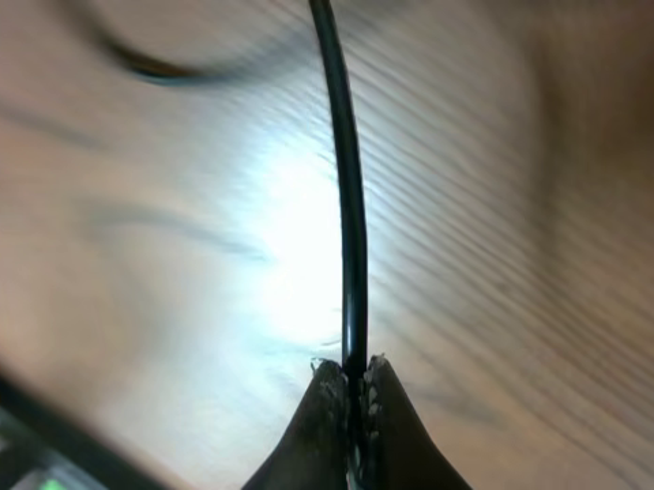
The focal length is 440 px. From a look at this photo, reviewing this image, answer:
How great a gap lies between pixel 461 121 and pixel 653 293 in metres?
0.083

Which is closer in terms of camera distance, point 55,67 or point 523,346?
point 523,346

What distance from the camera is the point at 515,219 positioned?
0.143 meters

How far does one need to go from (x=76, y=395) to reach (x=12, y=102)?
17.8 cm

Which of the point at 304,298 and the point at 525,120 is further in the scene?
the point at 304,298

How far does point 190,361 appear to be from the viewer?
0.229 metres

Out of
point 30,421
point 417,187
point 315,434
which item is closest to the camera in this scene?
point 315,434

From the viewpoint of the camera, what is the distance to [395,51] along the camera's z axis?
0.443 ft

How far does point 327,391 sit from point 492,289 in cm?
9.5

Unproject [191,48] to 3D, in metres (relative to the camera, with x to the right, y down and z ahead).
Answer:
(-0.048, -0.070, 0.158)

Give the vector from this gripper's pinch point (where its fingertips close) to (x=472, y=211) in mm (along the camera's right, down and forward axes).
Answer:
(45, -46, 52)

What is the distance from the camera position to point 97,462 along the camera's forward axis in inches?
11.66

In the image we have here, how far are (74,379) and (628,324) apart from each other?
0.957ft

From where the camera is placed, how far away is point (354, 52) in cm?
13.9

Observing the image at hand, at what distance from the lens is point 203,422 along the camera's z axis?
9.75 inches

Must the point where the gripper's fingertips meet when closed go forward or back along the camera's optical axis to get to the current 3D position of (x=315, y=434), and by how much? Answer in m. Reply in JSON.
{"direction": "back", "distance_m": 0.029}

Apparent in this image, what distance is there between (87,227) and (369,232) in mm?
139

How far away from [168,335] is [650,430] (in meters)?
0.212

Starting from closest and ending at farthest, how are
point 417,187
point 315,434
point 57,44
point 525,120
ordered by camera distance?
point 315,434, point 525,120, point 417,187, point 57,44

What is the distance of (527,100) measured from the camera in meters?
0.128

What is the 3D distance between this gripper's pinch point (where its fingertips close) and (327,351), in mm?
100

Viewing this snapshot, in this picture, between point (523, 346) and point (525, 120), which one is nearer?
point (525, 120)

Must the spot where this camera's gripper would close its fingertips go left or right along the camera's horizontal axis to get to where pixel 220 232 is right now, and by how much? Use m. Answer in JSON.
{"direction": "left", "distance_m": 0.048}

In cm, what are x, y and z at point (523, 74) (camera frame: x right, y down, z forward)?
(5.7, -5.0, 12.5)

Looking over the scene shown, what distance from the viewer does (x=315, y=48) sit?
0.143 metres

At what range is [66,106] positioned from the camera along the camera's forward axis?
0.618ft

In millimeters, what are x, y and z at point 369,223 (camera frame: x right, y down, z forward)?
(16, -8, 162)
